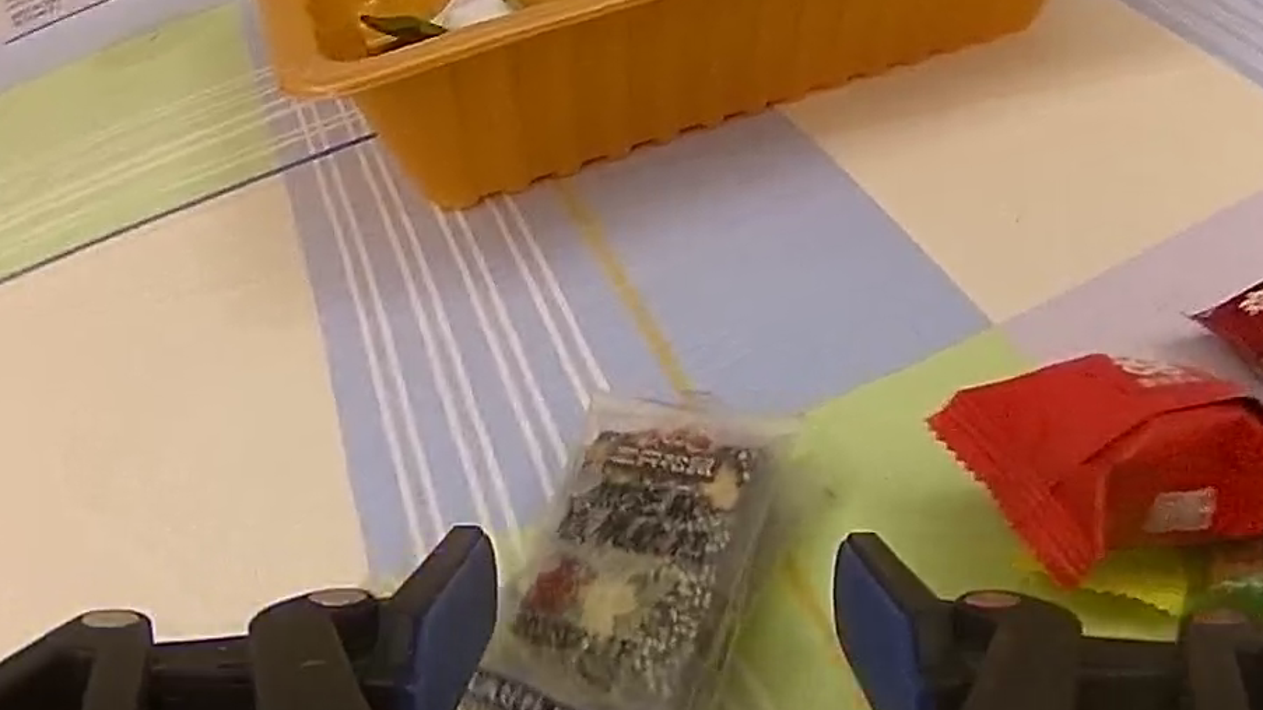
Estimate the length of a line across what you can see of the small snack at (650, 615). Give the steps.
True size ≈ 3.6 cm
Edges: (526, 581), (730, 637)
Apparent size = √((730 − 526)² + (637 − 581)²) = 212 px
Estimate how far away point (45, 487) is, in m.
0.230
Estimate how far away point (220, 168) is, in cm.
33.3
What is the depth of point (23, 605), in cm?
20.2
